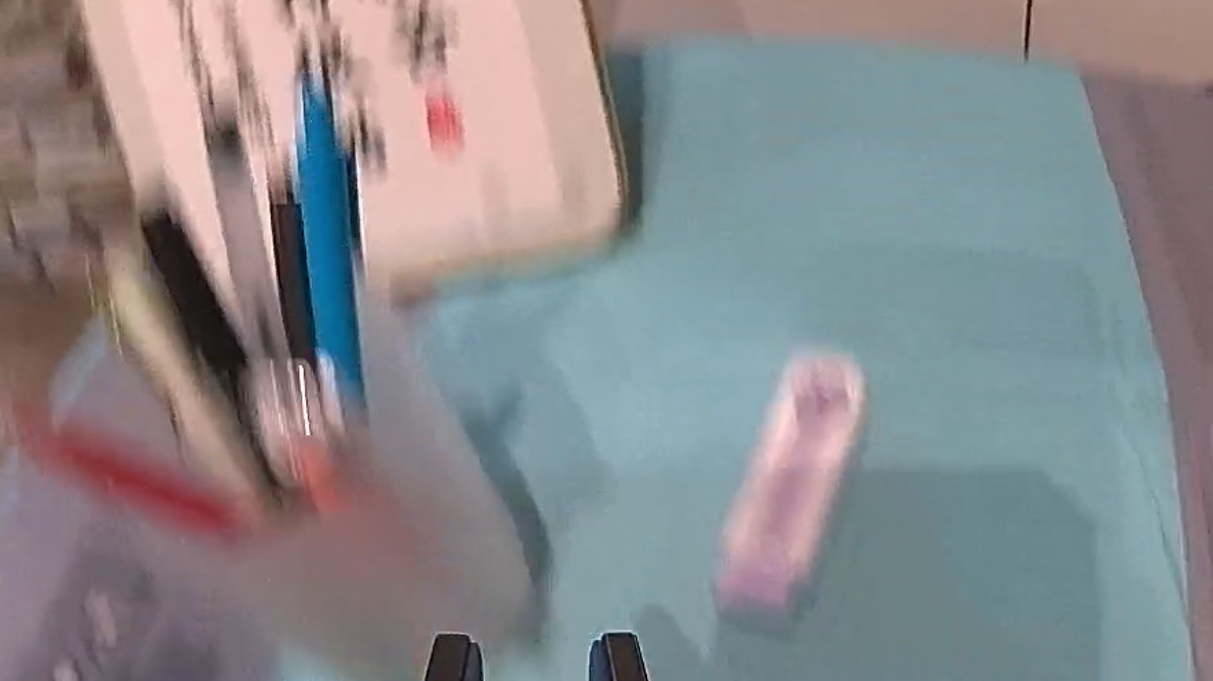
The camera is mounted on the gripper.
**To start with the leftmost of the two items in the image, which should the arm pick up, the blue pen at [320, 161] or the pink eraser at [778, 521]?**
the blue pen

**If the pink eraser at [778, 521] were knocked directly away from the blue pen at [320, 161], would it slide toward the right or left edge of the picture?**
right

